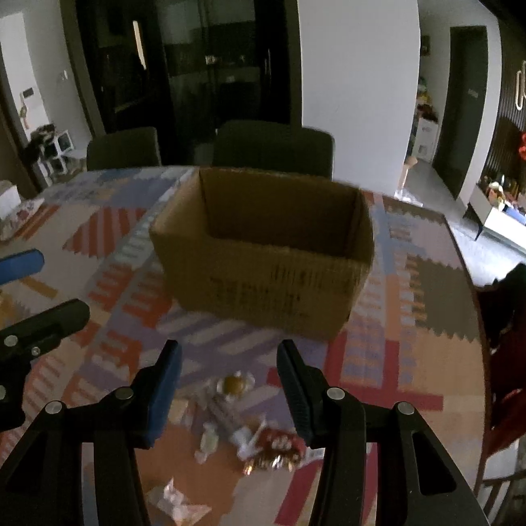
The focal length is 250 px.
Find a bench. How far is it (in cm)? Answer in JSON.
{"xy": [408, 364], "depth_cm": 26.5}
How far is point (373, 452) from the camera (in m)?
0.204
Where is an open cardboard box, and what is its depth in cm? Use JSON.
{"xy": [266, 259], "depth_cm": 22.5}
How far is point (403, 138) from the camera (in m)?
0.914
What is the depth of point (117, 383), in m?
0.297
